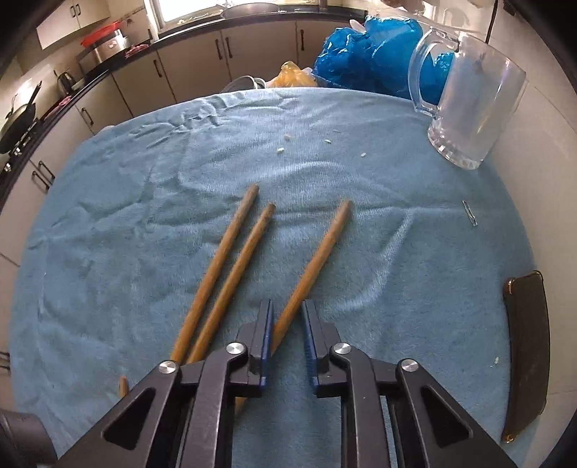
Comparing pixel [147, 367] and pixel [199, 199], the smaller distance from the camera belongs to pixel [147, 367].
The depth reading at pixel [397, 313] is 0.122 metres.
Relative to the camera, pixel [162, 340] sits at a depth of 0.121 metres.
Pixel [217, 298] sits 0.129 metres from the camera.
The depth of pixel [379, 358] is 0.112 metres.
